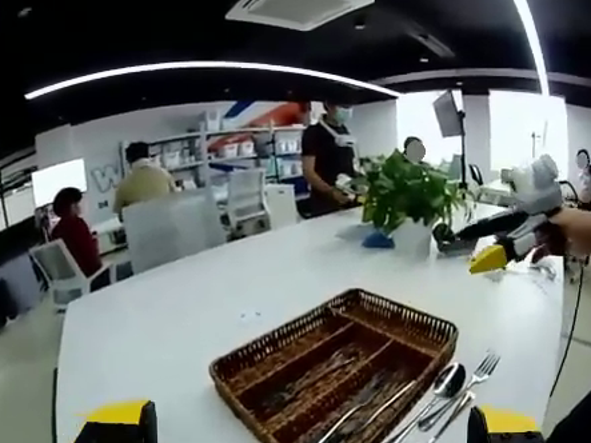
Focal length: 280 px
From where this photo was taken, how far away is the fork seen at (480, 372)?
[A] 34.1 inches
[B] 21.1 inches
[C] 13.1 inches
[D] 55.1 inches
[C] 13.1 inches
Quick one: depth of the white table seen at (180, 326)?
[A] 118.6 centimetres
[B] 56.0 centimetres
[B] 56.0 centimetres
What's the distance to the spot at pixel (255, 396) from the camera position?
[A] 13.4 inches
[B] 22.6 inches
[A] 13.4 inches
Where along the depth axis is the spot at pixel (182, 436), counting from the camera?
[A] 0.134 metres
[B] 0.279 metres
[B] 0.279 metres
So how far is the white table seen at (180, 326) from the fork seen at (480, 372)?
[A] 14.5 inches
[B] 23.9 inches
[B] 23.9 inches
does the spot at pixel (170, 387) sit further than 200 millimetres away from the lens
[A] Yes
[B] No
[A] Yes
